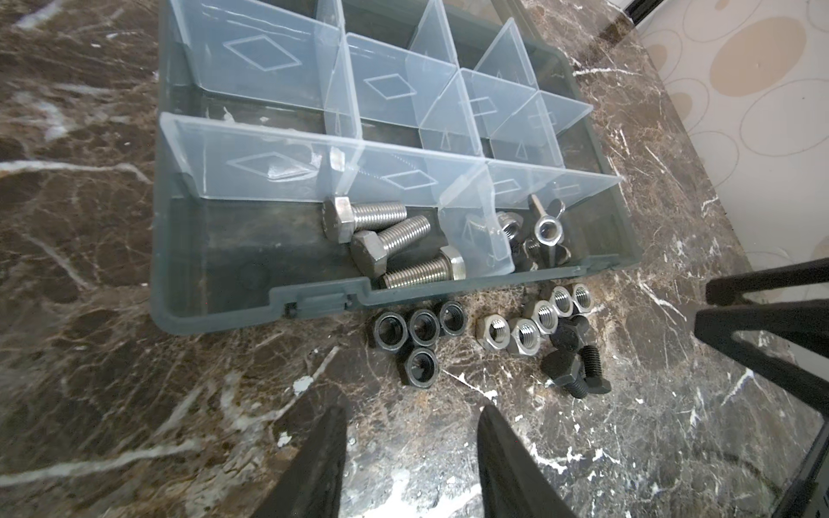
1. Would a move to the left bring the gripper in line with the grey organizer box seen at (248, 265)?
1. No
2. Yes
2
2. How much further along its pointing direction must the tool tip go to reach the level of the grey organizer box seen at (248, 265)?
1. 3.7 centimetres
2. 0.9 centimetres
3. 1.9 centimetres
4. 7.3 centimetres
4
